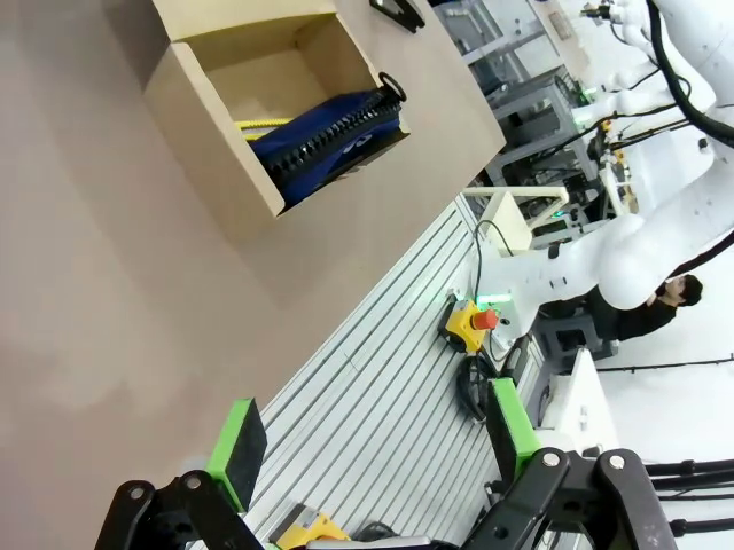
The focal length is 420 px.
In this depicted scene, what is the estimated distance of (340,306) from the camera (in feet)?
1.529

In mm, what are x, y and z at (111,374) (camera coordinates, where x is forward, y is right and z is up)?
(284, -208, -74)

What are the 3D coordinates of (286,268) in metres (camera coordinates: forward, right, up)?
(0.425, -0.088, 0.013)

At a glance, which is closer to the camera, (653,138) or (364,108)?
(364,108)

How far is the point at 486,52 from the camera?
191.8 centimetres

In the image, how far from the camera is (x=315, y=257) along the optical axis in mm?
454

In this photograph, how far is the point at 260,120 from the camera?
424 mm

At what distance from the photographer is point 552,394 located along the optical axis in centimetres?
255.5

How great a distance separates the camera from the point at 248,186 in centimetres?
32.4

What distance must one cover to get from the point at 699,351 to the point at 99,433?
120.92 inches

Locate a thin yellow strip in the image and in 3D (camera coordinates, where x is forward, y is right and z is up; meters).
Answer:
(263, 123), at (0.425, -0.118, 0.174)

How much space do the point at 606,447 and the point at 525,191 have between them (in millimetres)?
896

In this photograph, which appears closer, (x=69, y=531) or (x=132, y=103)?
(x=69, y=531)

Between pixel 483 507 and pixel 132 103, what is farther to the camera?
pixel 483 507

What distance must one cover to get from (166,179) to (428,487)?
2.200 feet

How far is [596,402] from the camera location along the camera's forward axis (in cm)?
112.6

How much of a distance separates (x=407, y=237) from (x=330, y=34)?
28.9 centimetres

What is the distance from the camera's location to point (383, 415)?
664 millimetres
